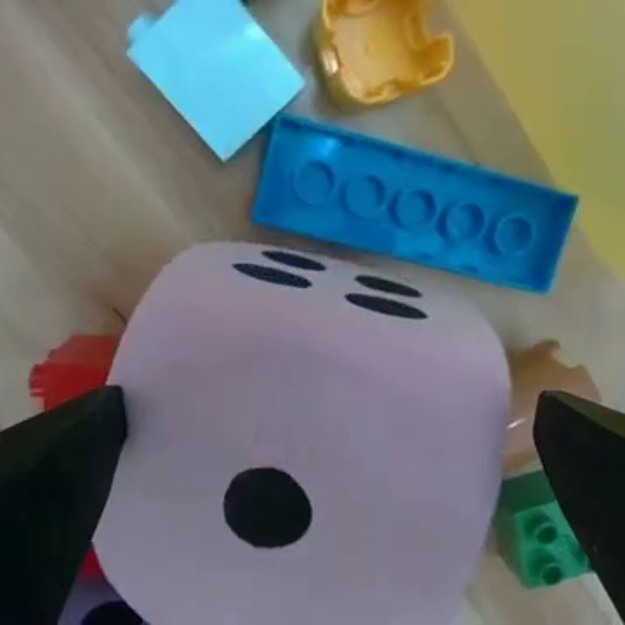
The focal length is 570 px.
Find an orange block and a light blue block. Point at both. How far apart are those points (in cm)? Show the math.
Orange block: pixel (384, 42), depth: about 14.9 cm
Light blue block: pixel (216, 73), depth: about 14.6 cm
Offset across the image: about 4.5 cm
Depth offset = 14.9 - 14.6 = 0.3 cm
Distance = sqrt(offset across the image^2 + depth offset^2) = sqrt(4.5^2 + 0.3^2) = 4.5 cm
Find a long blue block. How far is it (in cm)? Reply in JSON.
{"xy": [414, 202], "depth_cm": 16.5}
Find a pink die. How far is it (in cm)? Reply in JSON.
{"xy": [306, 441], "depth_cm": 10.5}
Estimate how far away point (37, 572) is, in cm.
7.7
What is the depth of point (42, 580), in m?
0.08
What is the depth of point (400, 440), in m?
0.10
